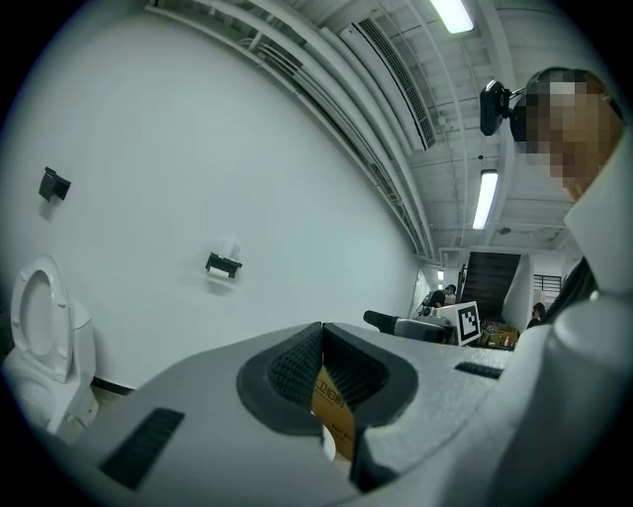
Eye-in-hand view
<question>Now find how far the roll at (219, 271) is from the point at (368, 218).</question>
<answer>1.61 metres</answer>
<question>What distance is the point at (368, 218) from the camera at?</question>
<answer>1.73 metres</answer>
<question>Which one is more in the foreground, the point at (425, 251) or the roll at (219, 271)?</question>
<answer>the roll at (219, 271)</answer>
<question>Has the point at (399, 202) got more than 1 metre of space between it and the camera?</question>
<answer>yes</answer>
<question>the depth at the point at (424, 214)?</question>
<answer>1.87 metres</answer>
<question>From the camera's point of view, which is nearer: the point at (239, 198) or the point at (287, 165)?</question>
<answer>the point at (239, 198)</answer>
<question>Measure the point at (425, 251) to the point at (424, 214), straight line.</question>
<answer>1.44 metres</answer>
